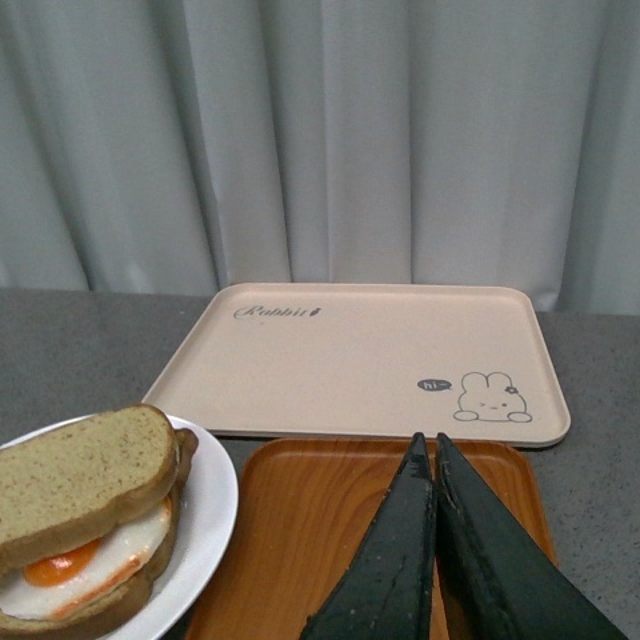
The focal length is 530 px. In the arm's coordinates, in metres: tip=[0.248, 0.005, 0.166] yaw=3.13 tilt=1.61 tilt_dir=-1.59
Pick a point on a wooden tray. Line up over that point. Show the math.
Wooden tray: at (307, 535)
Where the gripper would land: below the picture
Gap right in the picture: about -0.064 m
Gap up in the picture: about 0.176 m
Picture right, in the arm's axes = (cos(yaw), sin(yaw)) = (cos(3.13), sin(3.13)) = (-1.000, 0.012)
Picture up, in the arm's axes = (-sin(yaw), cos(yaw)) = (-0.012, -1.000)
Move = gap right * picture right + gap up * picture up = -0.064 * (-1.000, 0.012) + 0.176 * (-0.012, -1.000) = (0.062, -0.177) m
New position = tip + move = (0.248, 0.005) + (0.062, -0.177) = (0.310, -0.172) m
Distance to move = sqrt(0.062^2 + (-0.177)^2) = 0.188 m
Lined up before moving (within 0.02 m)? 0.188 >= 0.02, so no
